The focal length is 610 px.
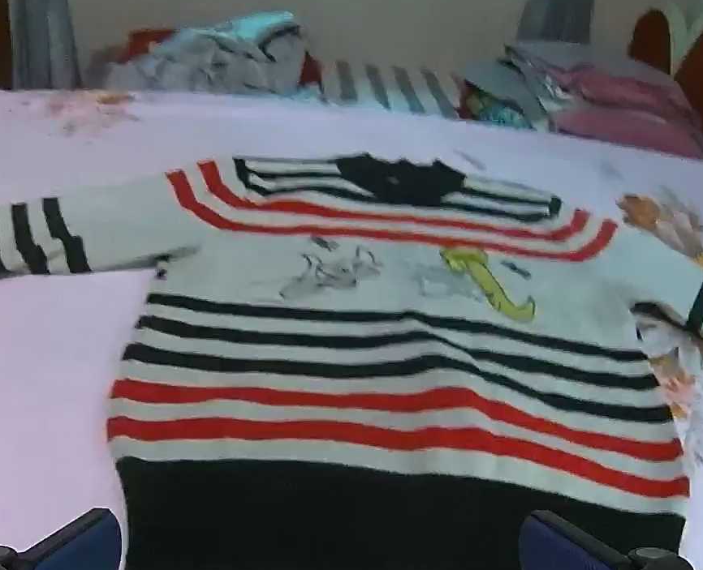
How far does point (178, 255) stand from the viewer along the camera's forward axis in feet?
1.792

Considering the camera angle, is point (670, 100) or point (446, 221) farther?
point (670, 100)

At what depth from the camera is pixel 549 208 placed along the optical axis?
71.2cm

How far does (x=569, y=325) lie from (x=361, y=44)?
1854mm

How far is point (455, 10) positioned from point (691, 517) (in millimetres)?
2097

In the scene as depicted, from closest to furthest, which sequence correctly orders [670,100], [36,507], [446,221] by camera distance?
[36,507] → [446,221] → [670,100]

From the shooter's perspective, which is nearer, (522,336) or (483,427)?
(483,427)

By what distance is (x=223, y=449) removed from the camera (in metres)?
0.377

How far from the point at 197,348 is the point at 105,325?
8.5cm

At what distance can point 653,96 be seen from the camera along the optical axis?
1.385 meters

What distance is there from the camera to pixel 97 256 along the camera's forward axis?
52.9 centimetres

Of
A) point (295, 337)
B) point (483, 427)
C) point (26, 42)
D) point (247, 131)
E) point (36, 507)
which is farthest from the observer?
point (26, 42)

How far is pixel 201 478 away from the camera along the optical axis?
0.357 m

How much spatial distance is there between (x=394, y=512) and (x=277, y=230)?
329mm

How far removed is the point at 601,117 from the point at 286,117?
842 mm

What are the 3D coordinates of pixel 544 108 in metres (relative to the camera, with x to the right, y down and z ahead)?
(0.467, -0.442, 1.395)

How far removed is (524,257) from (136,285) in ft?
1.252

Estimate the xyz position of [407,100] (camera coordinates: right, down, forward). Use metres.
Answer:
(0.180, -0.593, 1.875)

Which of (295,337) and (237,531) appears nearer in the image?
(237,531)

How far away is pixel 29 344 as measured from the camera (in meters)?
0.436

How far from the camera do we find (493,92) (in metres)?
1.614

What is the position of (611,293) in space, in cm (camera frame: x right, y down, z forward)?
(26.3, 0.2, 57.8)

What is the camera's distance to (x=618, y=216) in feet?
2.438
